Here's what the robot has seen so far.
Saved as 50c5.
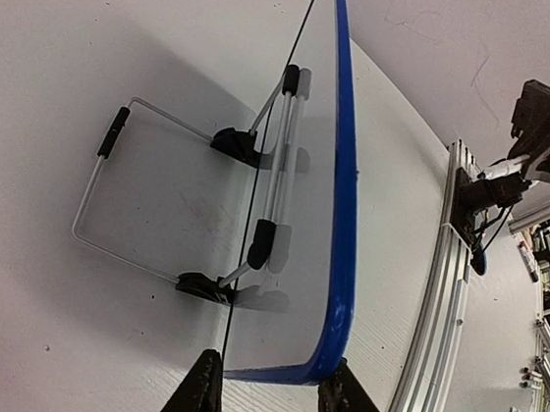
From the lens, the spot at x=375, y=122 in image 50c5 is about 57 centimetres away.
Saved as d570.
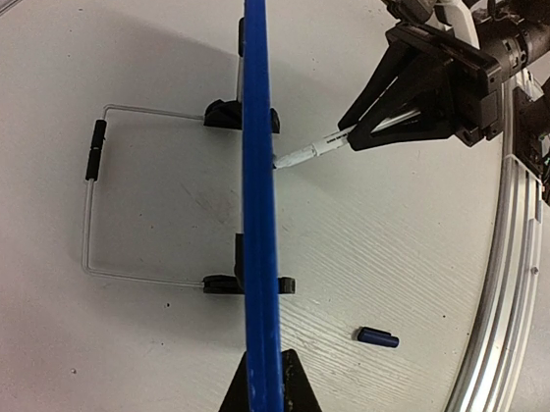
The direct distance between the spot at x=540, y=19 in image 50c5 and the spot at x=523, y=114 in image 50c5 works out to 49 centimetres.
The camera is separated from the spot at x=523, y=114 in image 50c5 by 24 centimetres.
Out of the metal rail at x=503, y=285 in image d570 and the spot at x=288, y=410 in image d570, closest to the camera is the spot at x=288, y=410 in image d570.
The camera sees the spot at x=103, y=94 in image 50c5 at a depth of 30 centimetres.
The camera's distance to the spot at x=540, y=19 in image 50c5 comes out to 46 centimetres.
